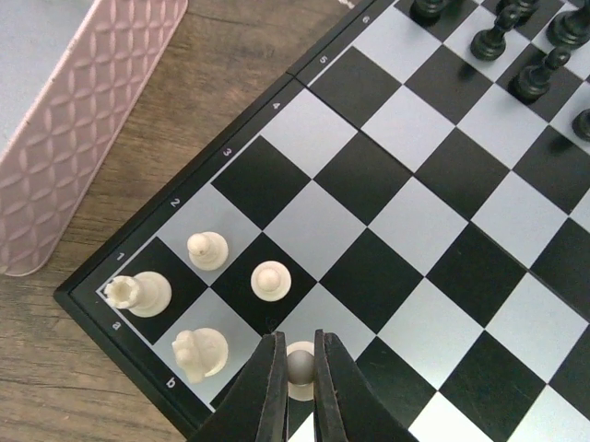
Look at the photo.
Measured from the camera, the farther of the point at <527, 110> and the point at <121, 293> is the point at <527, 110>.
Of the point at <145, 157> and the point at <295, 319>, the more distant from the viewpoint is the point at <145, 157>.
The point at <155, 368> appears at a camera distance of fourteen centimetres.
The depth of the point at <38, 412> is fifteen centimetres.
The camera is separated from the point at <542, 268> by fifteen centimetres.
